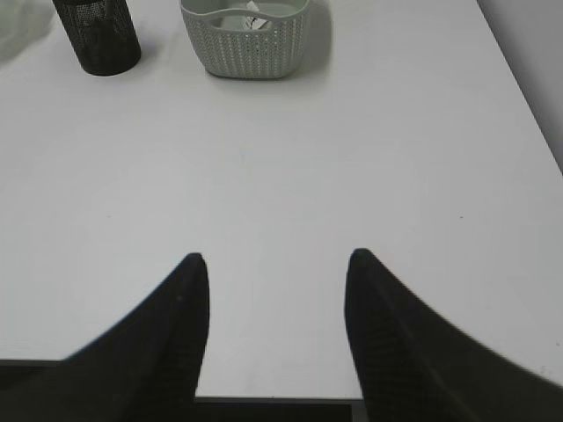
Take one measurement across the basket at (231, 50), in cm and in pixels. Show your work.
True span ≈ 13.3 cm
Edges: (190, 39), (306, 39)
Span in the image = 306 - 190 = 116 px
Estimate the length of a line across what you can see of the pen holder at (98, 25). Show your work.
True span ≈ 7.5 cm
Edges: (70, 42), (131, 21)
Span in the image = √((131 - 70)² + (42 - 21)²) = 65 px
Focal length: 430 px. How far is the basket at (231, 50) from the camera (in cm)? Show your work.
Distance from the camera = focal length × true span / span in the image = 430 × 13.3 / 116 = 49.3 cm
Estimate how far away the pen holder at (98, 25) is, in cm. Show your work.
Distance from the camera = focal length × true span / span in the image = 430 × 7.5 / 65 = 49.6 cm
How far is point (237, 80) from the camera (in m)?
0.530
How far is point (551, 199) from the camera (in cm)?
40.6
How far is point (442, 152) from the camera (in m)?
0.447
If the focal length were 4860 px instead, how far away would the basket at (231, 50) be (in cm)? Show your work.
Distance from the camera = focal length × true span / span in the image = 4860 × 13.3 / 116 = 557.2 cm
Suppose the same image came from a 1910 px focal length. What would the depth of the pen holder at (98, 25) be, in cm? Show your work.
Distance from the camera = focal length × true span / span in the image = 1910 × 7.5 / 65 = 220.4 cm
